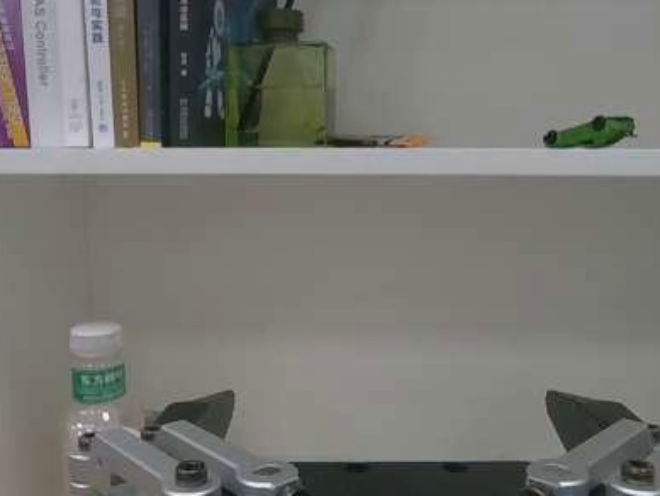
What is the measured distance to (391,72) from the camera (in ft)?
2.268

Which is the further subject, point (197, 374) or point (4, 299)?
point (197, 374)

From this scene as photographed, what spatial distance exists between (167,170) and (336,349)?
0.332 m

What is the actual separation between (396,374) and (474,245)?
0.166 m

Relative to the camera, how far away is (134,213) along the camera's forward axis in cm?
73.9

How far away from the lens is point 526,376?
723 mm

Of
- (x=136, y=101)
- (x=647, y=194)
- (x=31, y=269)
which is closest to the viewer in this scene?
(x=136, y=101)

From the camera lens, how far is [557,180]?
690mm

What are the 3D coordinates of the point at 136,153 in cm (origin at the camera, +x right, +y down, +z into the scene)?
(-13.6, -6.7, 47.8)

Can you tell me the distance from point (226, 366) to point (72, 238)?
0.214 metres

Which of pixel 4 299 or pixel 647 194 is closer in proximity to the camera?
pixel 4 299

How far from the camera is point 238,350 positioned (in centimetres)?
75.0

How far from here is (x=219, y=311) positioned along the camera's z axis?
0.746m

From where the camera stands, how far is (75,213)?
0.718 m

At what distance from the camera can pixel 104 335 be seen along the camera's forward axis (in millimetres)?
536

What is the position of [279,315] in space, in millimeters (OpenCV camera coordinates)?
(-56, 74, 740)

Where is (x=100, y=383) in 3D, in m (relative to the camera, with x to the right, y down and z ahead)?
(-0.182, 0.108, 0.538)

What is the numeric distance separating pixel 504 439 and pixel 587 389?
10.6cm

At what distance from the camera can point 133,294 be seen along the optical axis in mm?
752

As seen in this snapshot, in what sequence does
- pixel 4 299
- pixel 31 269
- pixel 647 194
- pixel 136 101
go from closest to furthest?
pixel 136 101
pixel 4 299
pixel 31 269
pixel 647 194

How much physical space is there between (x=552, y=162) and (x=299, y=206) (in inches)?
12.91

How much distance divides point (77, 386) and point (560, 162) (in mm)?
408

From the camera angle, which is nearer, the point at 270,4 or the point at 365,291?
the point at 270,4
